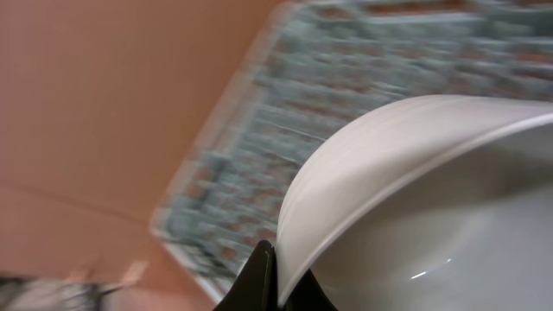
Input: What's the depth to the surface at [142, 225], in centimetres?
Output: approximately 58.7 centimetres
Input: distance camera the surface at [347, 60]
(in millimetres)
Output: approximately 499 millimetres
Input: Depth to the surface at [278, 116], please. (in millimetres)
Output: approximately 534 millimetres
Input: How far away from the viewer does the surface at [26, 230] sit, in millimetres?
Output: approximately 451 millimetres
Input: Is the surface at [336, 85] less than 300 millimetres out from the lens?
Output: no
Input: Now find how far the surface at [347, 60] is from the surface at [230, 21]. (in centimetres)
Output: approximately 25.8 centimetres
